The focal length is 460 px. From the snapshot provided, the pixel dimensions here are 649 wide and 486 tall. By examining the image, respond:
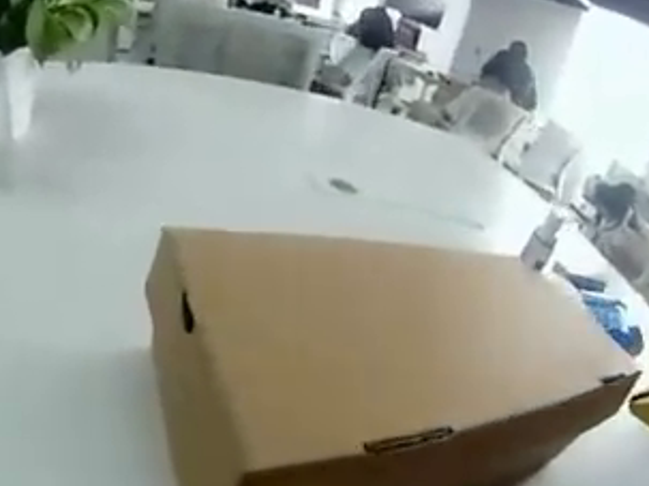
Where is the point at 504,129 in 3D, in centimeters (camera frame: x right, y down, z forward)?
(122.8, -77.9, 281.9)

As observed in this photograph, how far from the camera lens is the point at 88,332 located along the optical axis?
0.860 feet

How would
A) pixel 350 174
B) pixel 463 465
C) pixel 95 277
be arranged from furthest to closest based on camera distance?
pixel 350 174 → pixel 95 277 → pixel 463 465

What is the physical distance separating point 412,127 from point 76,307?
1.069 meters

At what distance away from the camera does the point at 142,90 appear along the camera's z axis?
2.509ft

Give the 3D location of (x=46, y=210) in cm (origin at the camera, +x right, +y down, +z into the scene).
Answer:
(-25.1, -3.8, 36.1)

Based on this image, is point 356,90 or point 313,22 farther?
point 313,22

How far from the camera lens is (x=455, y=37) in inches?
233.99

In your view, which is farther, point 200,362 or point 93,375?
point 93,375

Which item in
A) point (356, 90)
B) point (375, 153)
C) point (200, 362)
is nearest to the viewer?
point (200, 362)

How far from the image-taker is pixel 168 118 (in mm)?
659

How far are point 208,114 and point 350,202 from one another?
12.44 inches

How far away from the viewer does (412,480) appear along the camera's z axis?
17.8 centimetres

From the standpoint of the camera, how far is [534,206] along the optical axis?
3.246ft

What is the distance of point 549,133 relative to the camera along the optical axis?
3.218 meters

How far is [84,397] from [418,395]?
184mm

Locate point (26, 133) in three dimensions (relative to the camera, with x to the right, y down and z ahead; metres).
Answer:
(-0.372, -0.160, 0.488)

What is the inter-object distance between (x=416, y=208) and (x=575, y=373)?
1.411 feet

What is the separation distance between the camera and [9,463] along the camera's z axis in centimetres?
16.7

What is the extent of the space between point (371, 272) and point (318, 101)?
91.1cm

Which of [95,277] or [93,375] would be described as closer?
[93,375]

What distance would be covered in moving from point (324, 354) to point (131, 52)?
11.471ft

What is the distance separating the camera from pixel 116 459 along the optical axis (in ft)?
0.649
